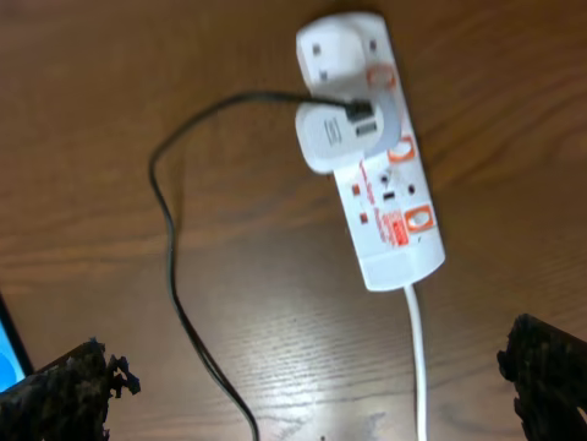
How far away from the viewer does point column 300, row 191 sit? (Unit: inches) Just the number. 13.0
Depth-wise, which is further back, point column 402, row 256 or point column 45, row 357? point column 45, row 357
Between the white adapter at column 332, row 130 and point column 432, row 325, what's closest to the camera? white adapter at column 332, row 130
